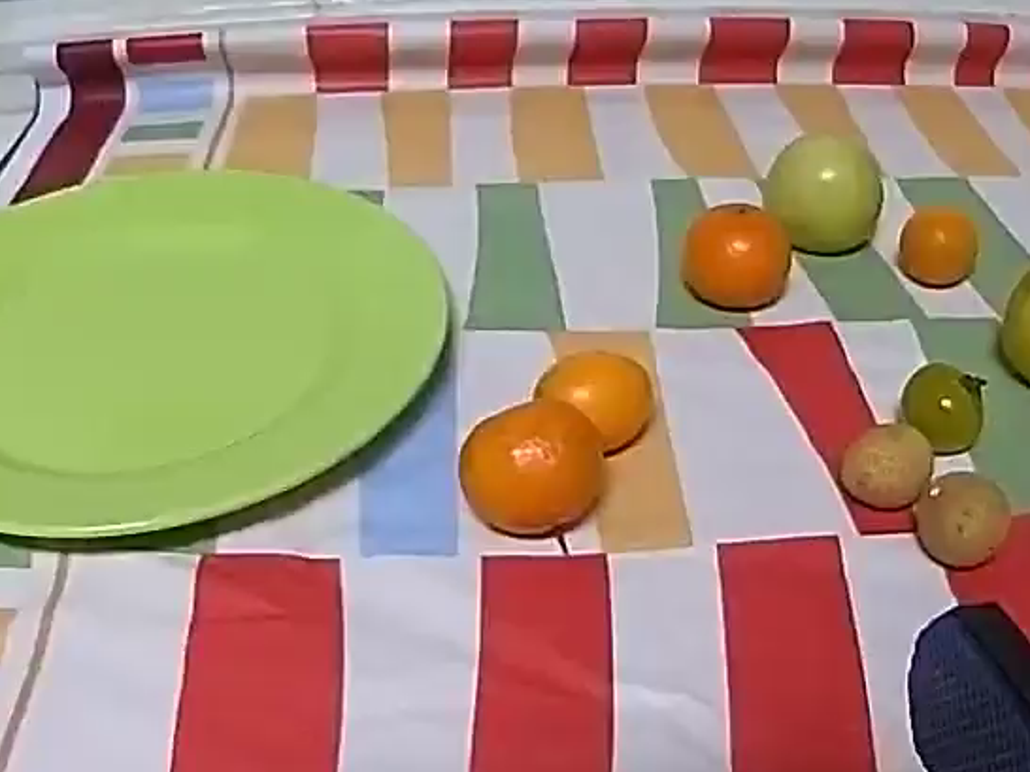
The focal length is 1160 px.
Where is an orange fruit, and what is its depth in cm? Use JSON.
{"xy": [534, 459], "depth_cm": 31.8}
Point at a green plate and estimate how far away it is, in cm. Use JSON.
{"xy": [125, 355], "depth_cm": 40.6}
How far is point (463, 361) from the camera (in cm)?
40.3
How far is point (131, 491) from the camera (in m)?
0.328
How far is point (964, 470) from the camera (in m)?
0.341
